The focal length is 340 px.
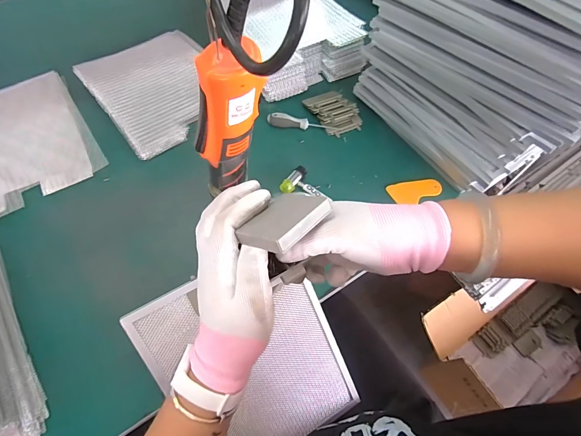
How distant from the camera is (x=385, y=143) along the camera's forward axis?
0.721m

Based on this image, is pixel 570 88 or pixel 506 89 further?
pixel 506 89

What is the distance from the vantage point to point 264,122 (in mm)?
743

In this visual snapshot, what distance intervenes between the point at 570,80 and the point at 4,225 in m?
0.889

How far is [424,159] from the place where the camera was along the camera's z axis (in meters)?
0.692

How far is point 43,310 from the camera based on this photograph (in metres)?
0.547

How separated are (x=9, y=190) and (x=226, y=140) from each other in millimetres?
612

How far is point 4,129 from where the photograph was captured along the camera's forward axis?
69.9cm

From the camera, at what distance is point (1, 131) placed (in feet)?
2.283

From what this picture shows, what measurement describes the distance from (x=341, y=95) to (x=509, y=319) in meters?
0.797

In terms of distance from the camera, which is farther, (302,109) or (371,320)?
(371,320)

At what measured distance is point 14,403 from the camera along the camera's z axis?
1.426ft

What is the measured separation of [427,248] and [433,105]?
450 millimetres

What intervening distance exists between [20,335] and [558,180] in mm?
1170

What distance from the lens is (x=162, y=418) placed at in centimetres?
28.8

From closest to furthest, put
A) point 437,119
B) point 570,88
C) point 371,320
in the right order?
point 570,88, point 437,119, point 371,320

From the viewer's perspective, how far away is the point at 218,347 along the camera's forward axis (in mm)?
263

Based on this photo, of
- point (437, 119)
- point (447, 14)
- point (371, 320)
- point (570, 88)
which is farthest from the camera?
point (371, 320)

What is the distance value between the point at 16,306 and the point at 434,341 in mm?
876

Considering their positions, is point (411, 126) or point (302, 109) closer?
point (411, 126)

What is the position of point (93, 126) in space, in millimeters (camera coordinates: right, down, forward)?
(-406, -189, 701)

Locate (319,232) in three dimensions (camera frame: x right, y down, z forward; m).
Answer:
(0.022, 0.011, 0.260)

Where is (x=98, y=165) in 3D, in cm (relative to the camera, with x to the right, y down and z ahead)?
(-38.1, -10.4, 67.3)
